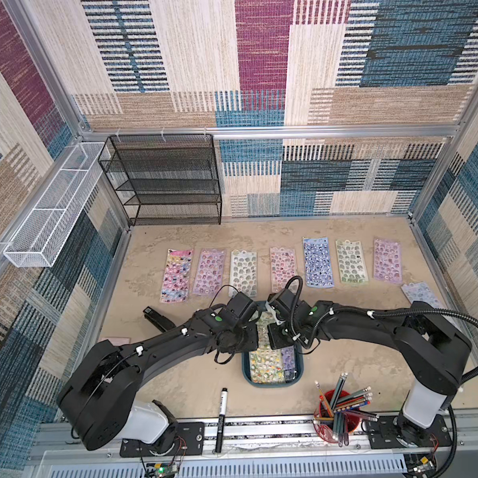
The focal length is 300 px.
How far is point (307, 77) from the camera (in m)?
0.845
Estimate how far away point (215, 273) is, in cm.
106.5
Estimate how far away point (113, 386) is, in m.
0.427
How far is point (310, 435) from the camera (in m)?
0.762
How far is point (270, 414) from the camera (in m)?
0.794
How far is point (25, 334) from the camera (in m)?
0.731
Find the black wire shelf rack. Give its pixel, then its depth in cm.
(159, 179), 111.8 cm
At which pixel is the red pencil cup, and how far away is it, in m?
(335, 416), 0.716 m
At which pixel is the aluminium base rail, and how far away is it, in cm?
(274, 449), 74.0 cm
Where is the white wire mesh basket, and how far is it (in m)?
(42, 237), 0.721 m
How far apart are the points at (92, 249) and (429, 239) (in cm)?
125.2
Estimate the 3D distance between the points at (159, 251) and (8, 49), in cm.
67.6
